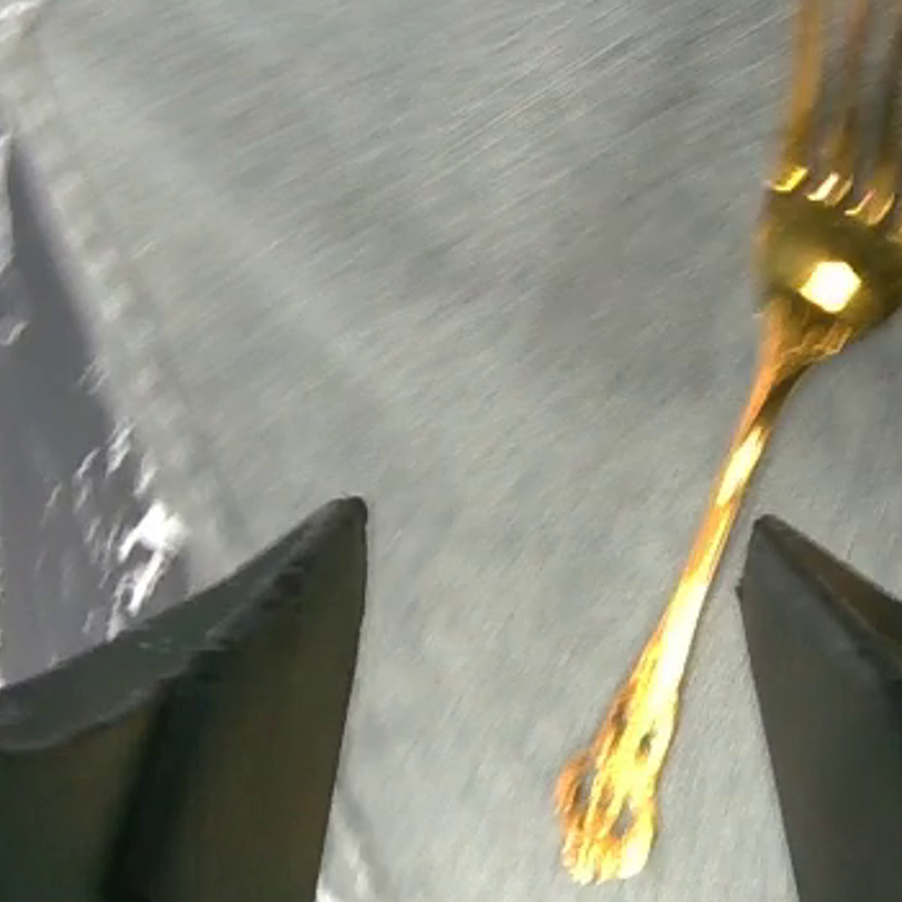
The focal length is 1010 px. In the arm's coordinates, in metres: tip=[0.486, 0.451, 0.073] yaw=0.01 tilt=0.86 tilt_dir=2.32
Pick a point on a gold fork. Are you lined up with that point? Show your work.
Gold fork: at (839, 263)
Where the gripper would land, going straight down: (693, 450)
Error right in the image: about 0.025 m
Error up in the image: about 0.037 m
Image right, in the arm's axes = (cos(yaw), sin(yaw)) = (cos(0.01), sin(0.01)) = (1.000, 0.010)
Image up, in the arm's axes = (-sin(yaw), cos(yaw)) = (-0.010, 1.000)
Move = error right * image right + error up * image up = 0.025 * (1.000, 0.010) + 0.037 * (-0.010, 1.000) = (0.025, 0.037) m
Goal = tip + move = (0.486, 0.451) + (0.025, 0.037) = (0.511, 0.488) m
Distance to move = sqrt(0.025^2 + 0.037^2) = 0.045 m
Lined up (within 0.02 m)? 0.045 >= 0.02, so no
